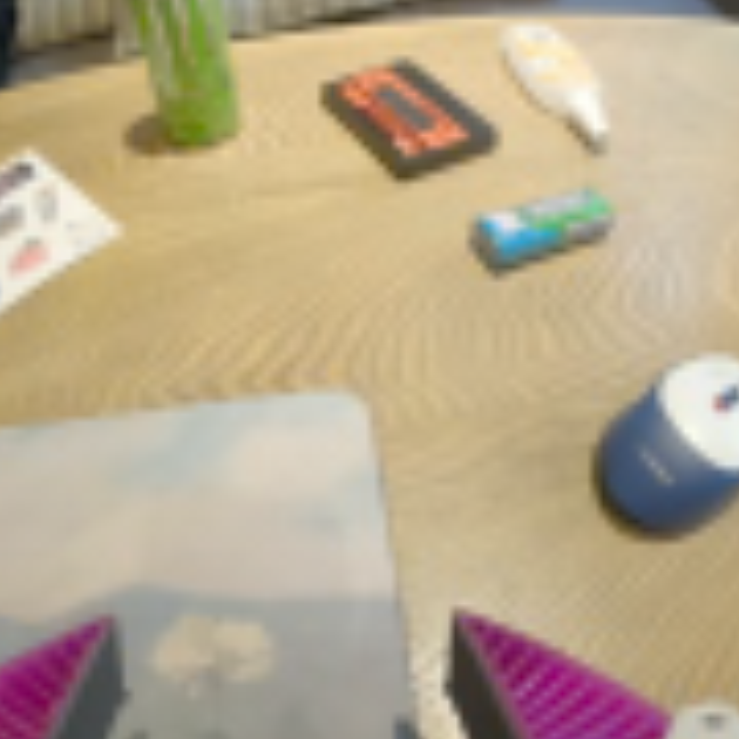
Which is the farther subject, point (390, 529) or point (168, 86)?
point (168, 86)

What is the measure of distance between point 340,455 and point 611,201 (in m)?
0.244

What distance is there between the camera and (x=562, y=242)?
0.394 m

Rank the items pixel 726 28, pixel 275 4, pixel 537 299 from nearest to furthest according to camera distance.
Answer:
pixel 537 299, pixel 726 28, pixel 275 4

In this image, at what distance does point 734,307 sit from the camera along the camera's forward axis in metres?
0.374

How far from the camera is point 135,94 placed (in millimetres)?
529

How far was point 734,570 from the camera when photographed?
283mm

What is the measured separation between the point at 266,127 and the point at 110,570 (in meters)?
0.329

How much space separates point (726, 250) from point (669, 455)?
187 millimetres

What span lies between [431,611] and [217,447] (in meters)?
0.125

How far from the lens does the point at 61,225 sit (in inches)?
17.06

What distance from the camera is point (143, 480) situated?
320 millimetres

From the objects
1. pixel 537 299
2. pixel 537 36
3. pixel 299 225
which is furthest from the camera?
pixel 537 36

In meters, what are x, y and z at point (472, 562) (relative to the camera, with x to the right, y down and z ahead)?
(0.045, 0.081, 0.294)

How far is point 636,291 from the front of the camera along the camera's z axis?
0.383 meters

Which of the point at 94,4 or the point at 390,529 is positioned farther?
the point at 94,4

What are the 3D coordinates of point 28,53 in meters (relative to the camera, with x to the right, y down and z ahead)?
(-0.567, -0.545, 1.044)

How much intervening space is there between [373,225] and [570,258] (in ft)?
0.384

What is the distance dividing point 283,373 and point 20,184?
0.271 meters

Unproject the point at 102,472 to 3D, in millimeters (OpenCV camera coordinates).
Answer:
(-125, 49, 322)

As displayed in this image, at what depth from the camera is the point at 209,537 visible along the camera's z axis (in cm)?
30.1

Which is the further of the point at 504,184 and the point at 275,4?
the point at 275,4

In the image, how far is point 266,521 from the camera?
0.306 meters
